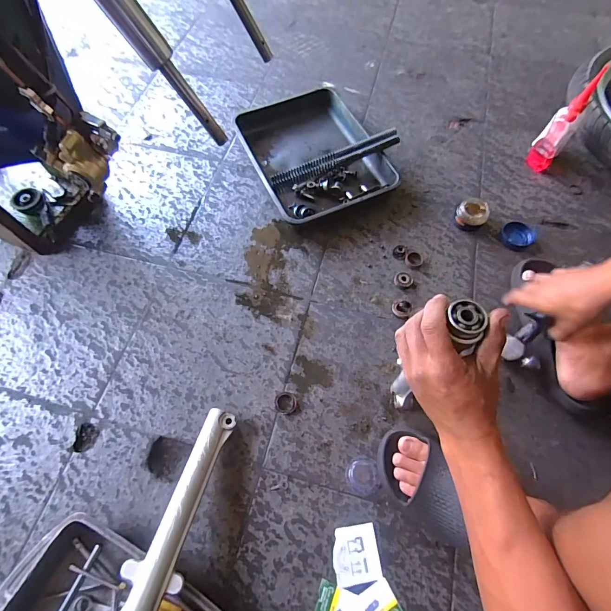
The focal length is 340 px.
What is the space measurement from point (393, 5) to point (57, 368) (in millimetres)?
1357

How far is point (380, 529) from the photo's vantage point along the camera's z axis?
492 mm

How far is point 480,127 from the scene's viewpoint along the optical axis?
84.8cm

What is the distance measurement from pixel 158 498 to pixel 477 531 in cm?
44.1

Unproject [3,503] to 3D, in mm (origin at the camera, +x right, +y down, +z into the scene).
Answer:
(-454, 298, 510)

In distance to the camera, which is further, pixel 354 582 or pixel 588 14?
pixel 588 14

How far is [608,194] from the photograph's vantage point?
2.455ft

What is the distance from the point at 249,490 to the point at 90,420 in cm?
28.9

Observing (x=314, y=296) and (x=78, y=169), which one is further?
(x=314, y=296)

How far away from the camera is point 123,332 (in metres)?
0.625

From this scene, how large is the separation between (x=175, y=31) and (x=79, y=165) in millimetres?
898

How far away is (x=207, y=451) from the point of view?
49.7cm

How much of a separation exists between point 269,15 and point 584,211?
3.455ft

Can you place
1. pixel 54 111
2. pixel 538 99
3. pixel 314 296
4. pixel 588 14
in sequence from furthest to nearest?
pixel 588 14, pixel 538 99, pixel 314 296, pixel 54 111

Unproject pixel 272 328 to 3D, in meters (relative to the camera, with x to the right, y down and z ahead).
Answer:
(-0.061, 0.043, 0.626)

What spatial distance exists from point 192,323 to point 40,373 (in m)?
0.268

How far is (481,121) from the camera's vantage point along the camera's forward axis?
0.857m

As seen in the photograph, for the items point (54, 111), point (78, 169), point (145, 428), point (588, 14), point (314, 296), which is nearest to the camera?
point (54, 111)

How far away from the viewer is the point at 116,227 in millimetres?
722

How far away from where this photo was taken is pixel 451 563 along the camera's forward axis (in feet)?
1.565

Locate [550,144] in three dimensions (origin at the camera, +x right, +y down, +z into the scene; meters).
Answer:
(0.545, -0.357, 0.753)

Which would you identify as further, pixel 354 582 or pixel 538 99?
pixel 538 99

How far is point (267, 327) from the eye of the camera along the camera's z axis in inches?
24.68
